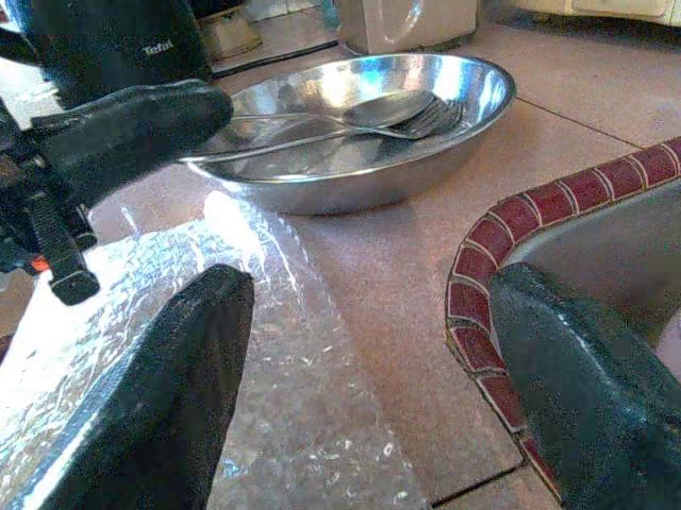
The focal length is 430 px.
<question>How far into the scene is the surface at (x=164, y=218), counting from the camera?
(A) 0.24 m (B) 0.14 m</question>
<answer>A</answer>
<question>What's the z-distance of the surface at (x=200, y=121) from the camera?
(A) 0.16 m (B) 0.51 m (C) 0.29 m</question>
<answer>A</answer>
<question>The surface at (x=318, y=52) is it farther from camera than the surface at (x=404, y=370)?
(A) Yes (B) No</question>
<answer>A</answer>
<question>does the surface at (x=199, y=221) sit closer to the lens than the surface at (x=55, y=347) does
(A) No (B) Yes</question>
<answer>A</answer>
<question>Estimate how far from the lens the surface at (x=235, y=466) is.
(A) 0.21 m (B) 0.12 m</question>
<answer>B</answer>
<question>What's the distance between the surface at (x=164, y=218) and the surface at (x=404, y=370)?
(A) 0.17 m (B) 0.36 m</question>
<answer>A</answer>
